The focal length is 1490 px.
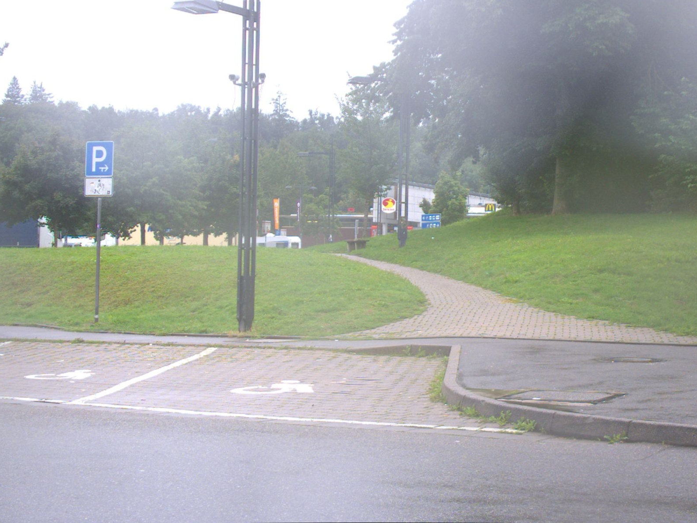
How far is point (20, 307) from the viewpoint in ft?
95.5

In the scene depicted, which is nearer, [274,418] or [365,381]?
[274,418]

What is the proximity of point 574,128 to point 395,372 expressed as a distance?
29514 mm

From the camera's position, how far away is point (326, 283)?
2702 cm

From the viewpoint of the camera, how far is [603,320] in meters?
22.9

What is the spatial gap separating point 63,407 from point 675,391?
580 centimetres

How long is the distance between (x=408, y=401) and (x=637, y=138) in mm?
35921

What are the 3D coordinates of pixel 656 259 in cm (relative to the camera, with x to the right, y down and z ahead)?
(614, -3, 2970)

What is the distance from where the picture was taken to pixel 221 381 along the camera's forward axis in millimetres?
16762

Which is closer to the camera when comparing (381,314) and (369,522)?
(369,522)

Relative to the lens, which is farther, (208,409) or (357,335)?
(357,335)

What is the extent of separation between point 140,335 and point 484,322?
17.7ft

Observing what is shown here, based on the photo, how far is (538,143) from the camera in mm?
45330

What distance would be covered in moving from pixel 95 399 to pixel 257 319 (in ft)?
26.1

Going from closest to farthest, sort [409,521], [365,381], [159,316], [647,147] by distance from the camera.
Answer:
1. [409,521]
2. [365,381]
3. [159,316]
4. [647,147]

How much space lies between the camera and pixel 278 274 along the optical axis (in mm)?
28090

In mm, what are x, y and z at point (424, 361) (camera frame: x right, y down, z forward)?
(943, 1239, 18629)

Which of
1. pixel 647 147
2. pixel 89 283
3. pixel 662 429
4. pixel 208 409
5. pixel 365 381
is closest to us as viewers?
pixel 662 429

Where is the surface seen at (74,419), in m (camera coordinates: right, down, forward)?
(-2.42, 1.38, 13.23)

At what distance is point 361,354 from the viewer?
19.6m

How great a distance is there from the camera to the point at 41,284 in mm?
30421

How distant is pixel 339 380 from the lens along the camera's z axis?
54.8 ft

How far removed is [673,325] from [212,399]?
9029 millimetres
